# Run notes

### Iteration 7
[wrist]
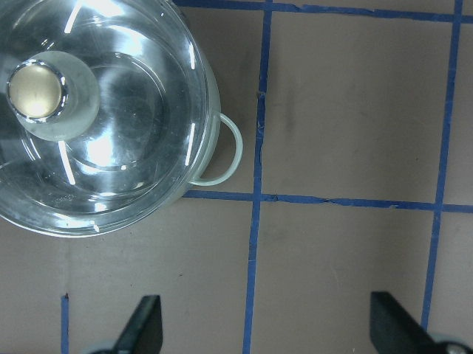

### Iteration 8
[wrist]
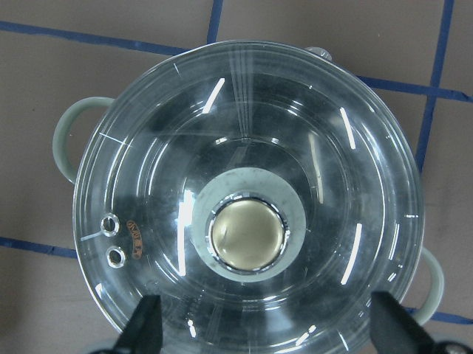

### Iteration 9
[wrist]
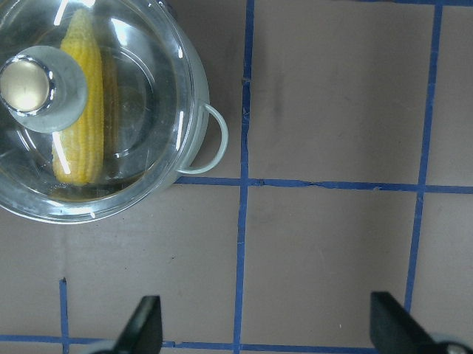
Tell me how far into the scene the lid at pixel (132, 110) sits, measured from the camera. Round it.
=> 41 cm
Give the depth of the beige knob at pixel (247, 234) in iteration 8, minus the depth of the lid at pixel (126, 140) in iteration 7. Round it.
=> -21 cm
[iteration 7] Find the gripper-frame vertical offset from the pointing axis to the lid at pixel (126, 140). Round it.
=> 7 cm up
